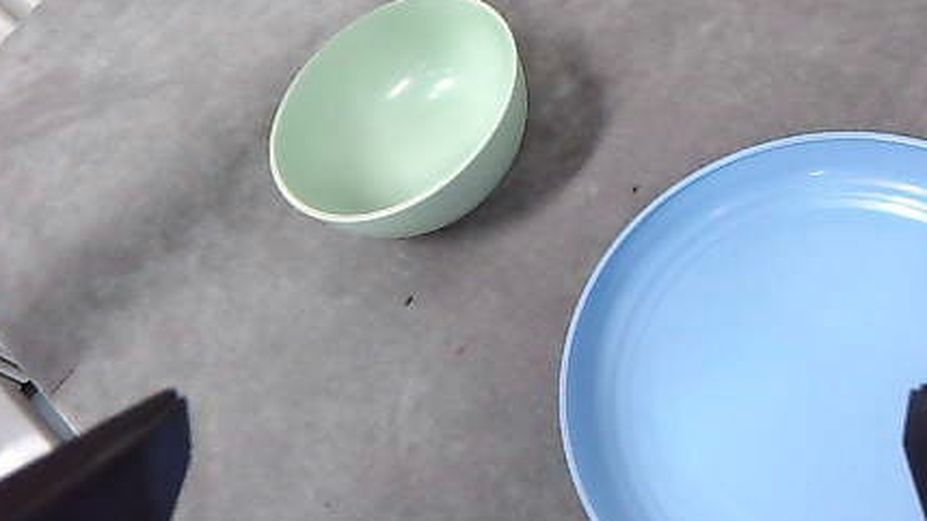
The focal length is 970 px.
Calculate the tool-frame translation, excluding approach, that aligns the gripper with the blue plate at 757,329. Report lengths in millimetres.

Right by 83 millimetres / down by 120 millimetres.

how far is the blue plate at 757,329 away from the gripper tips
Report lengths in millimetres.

roughly 276 millimetres

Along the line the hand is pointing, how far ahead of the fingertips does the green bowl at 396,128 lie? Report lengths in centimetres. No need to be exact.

Roughly 41 centimetres.

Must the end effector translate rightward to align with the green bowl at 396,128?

No

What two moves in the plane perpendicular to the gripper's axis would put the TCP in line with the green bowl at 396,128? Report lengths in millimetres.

Left by 83 millimetres / down by 93 millimetres.

